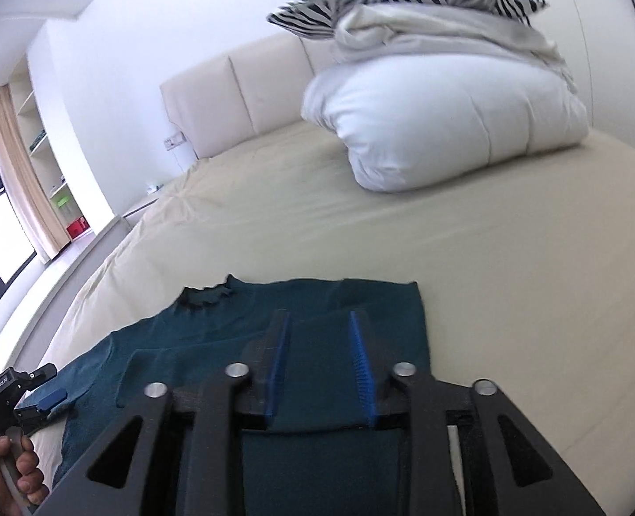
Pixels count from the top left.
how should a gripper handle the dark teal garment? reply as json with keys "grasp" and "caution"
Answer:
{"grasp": "pinch a folded edge or a shoulder gently between the jaws", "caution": "lift slowly so the fabric doesn't snag or bunch up"}
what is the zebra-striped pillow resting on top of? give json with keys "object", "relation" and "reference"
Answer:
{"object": "zebra-striped pillow", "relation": "on top of", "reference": "pile of folded pale bedding"}
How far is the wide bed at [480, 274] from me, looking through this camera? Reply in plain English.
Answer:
From the viewpoint of this photo, the wide bed at [480, 274] is 24.3 centimeters away.
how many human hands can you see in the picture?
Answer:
just one
